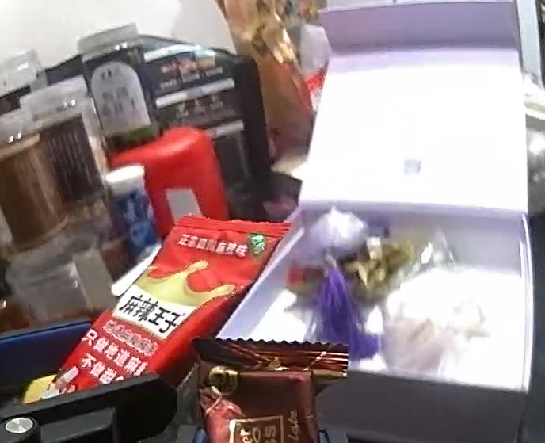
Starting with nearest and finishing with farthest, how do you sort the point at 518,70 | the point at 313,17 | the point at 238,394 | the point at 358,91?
the point at 238,394 → the point at 518,70 → the point at 358,91 → the point at 313,17

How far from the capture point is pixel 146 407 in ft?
0.409

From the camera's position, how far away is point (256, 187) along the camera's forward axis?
1.830 feet

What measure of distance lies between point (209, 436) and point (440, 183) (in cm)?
37.5

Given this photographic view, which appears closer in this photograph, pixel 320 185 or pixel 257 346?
pixel 257 346

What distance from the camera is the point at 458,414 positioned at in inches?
9.45

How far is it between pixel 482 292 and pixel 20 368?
364mm

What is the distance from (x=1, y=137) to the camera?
1.059ft

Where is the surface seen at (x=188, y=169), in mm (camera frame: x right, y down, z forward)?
(-73, -47, 428)

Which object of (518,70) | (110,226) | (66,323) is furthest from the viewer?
(518,70)

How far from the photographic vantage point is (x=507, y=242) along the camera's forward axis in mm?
404

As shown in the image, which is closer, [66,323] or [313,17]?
[66,323]

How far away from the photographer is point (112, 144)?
1.422ft

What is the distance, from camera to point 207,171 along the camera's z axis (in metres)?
0.447

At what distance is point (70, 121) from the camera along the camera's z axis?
0.366 m

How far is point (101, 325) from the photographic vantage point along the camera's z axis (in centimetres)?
16.0

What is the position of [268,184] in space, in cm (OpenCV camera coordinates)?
(-0.4, -4.3, 56.3)

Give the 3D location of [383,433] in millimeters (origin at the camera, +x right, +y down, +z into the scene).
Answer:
(68, 125, 269)

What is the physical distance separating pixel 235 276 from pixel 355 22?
466mm

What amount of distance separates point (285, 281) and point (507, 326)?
0.203m

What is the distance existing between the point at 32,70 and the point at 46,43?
0.407ft

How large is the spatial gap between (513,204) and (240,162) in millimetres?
290

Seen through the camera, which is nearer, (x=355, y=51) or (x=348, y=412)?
(x=348, y=412)
